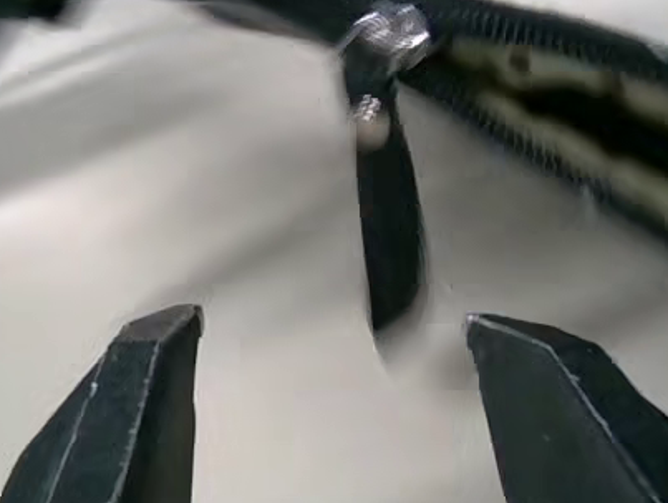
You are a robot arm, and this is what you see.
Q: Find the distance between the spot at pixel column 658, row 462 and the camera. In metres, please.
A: The camera is 0.065 m from the spot at pixel column 658, row 462.
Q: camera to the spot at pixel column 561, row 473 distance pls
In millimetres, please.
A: 75 mm from the camera.
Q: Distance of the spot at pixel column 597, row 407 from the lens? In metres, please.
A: Roughly 0.071 m.
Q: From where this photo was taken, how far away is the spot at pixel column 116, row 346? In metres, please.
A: 0.075 m from the camera.
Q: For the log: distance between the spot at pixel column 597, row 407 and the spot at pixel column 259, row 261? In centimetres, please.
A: About 12.9 cm, straight-line.
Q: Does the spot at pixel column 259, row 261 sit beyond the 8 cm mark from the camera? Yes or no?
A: Yes
